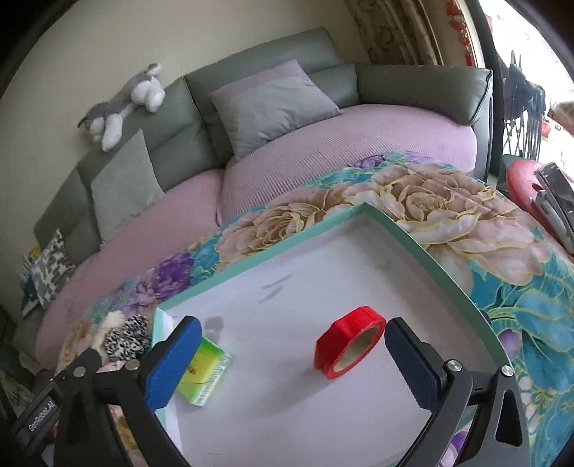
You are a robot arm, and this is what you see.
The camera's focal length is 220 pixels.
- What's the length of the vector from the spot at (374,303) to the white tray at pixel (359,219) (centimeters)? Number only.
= 10.4
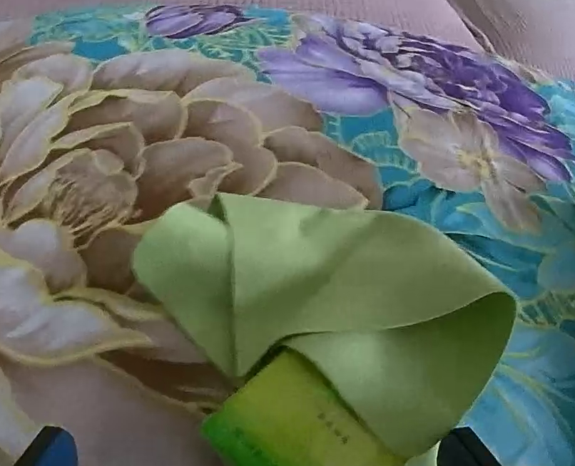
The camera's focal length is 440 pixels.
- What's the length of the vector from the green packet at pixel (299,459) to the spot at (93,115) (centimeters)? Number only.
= 18.6
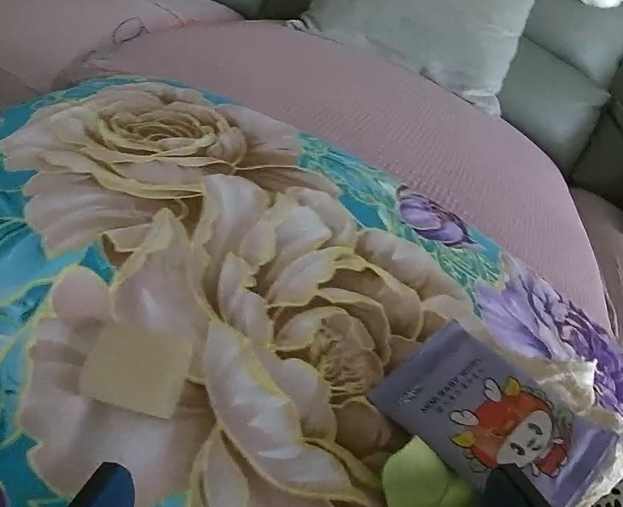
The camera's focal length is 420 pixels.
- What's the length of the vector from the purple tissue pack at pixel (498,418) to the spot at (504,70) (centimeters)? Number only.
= 75.0
